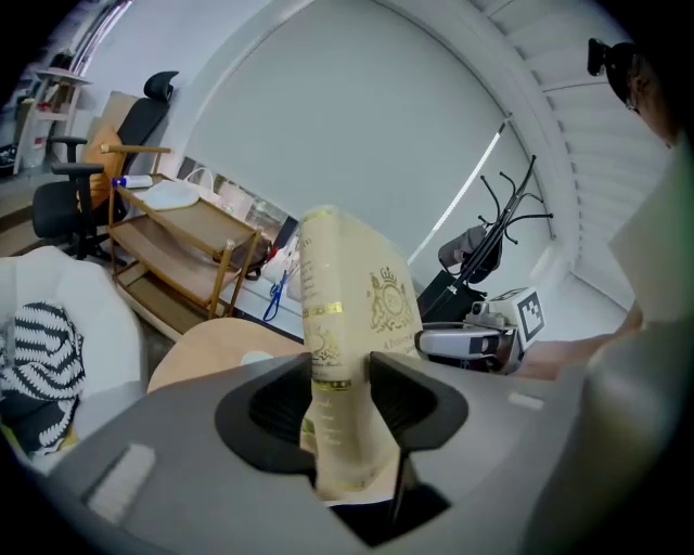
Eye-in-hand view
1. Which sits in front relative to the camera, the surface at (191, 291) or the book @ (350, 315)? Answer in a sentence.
From the camera's viewpoint, the closer of the surface at (191, 291) and the book @ (350, 315) is the book @ (350, 315).
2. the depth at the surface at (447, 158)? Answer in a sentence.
From where the picture was taken, the surface at (447, 158) is about 87.1 centimetres away.
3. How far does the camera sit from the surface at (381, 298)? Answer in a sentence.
From where the picture was taken, the surface at (381, 298) is about 13.2 centimetres away.
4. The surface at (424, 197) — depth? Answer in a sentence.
Seen from the camera, the surface at (424, 197) lies at a depth of 97.8 centimetres.
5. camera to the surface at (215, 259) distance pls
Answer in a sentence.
The surface at (215, 259) sits 70.5 centimetres from the camera.
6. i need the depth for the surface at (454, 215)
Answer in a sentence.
Looking through the camera, the surface at (454, 215) is about 104.5 centimetres away.
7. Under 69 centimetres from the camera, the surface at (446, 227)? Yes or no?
no
